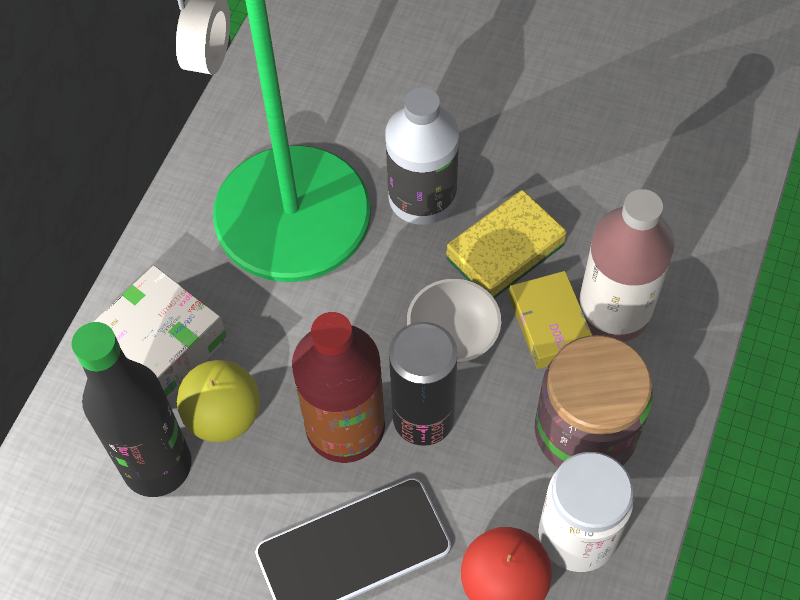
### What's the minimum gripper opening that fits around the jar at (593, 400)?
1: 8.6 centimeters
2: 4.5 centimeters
1

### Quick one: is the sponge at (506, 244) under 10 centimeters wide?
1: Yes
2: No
1

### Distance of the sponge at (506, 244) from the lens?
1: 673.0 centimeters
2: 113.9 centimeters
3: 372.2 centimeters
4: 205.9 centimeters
2

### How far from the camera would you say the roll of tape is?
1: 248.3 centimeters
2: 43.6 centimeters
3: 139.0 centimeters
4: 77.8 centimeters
4

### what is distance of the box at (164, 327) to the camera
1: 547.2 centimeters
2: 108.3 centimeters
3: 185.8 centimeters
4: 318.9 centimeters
2

